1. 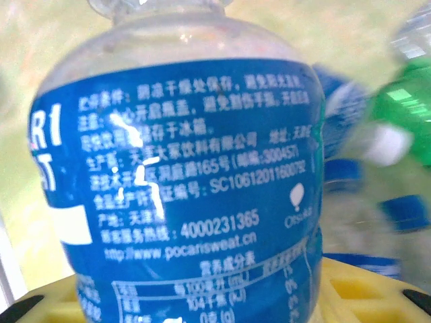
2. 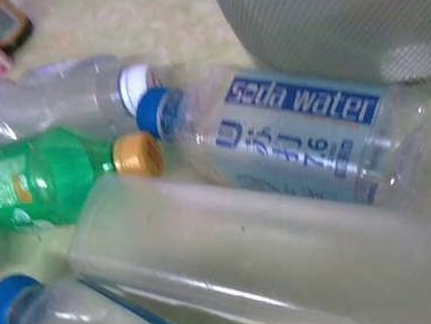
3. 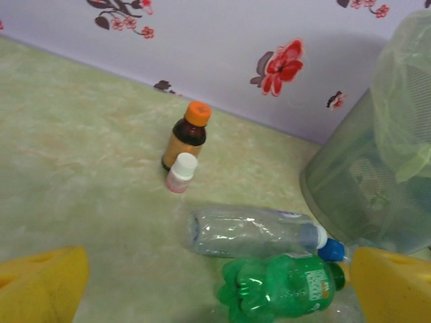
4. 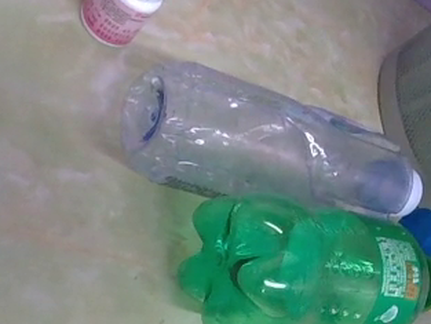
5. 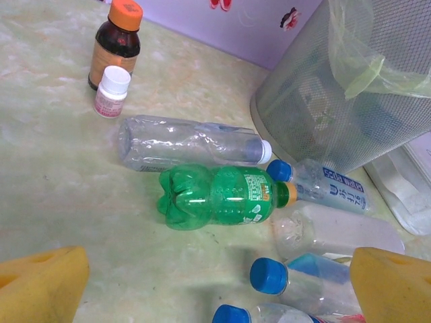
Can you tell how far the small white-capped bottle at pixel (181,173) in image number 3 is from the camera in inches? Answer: Approximately 12.3 in
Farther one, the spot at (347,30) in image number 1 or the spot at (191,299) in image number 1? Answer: The spot at (347,30) in image number 1
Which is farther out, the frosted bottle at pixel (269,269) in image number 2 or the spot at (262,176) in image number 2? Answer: The spot at (262,176) in image number 2
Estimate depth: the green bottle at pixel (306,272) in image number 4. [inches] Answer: Approximately 8.1 in
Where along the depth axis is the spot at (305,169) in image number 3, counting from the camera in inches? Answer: Approximately 18.8 in
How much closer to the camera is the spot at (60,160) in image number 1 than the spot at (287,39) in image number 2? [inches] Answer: 7.1 in
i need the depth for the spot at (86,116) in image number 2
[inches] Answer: Approximately 11.3 in
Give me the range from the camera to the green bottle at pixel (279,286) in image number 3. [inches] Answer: Approximately 9.5 in
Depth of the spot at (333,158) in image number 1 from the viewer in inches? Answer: Approximately 7.8 in
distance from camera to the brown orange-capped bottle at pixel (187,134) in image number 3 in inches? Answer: Approximately 12.5 in
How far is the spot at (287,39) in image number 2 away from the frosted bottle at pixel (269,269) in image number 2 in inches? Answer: Approximately 4.7 in
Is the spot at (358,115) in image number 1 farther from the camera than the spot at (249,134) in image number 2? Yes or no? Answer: No
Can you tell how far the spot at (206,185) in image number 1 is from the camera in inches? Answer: Approximately 2.0 in
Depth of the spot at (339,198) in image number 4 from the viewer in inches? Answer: Approximately 10.1 in
